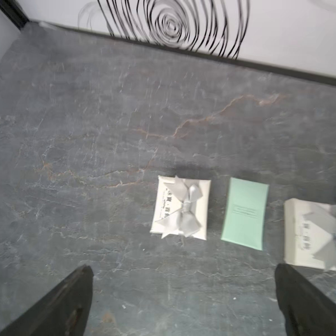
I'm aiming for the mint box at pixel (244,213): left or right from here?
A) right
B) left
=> A
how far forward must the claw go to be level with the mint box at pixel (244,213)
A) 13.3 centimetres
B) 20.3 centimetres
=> A
